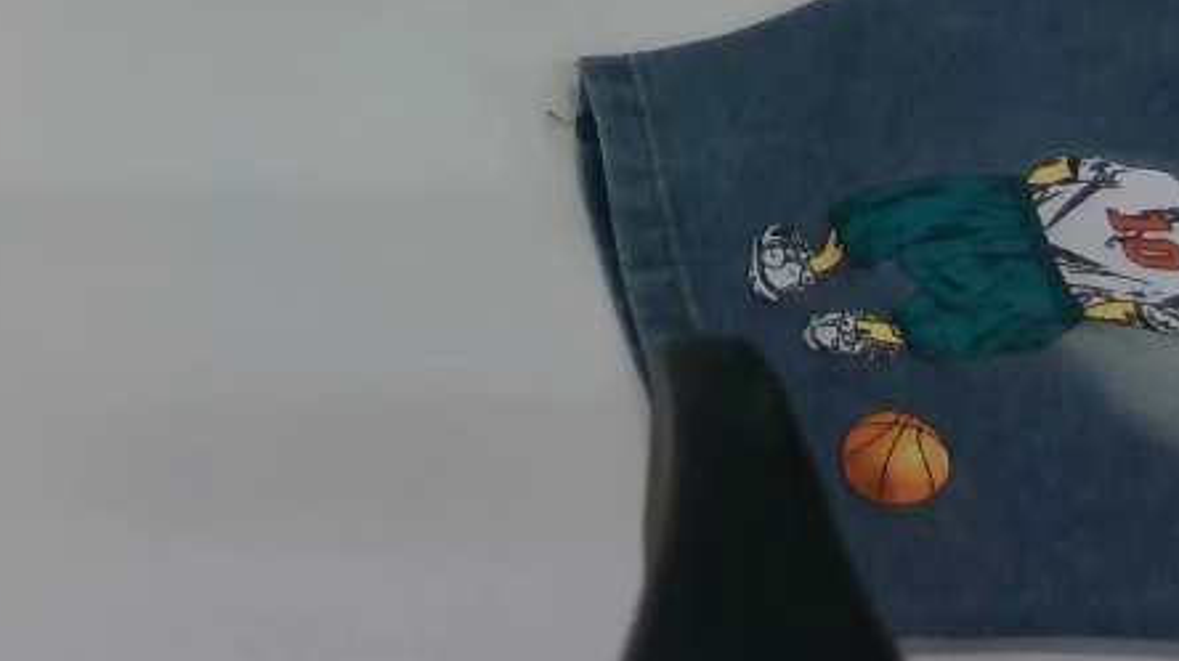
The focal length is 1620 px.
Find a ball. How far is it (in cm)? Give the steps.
Position in the image: (901, 457)
Endpoints: (843, 457), (949, 457)
Span in pixels = 949 − 843 = 106 px
Real span ≈ 2.8 cm
Distance = focal length × real span / span in pixels = 1620 × 2.8 / 106 = 42.8 cm
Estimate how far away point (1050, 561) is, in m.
0.42
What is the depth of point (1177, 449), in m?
0.12
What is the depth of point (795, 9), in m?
0.54
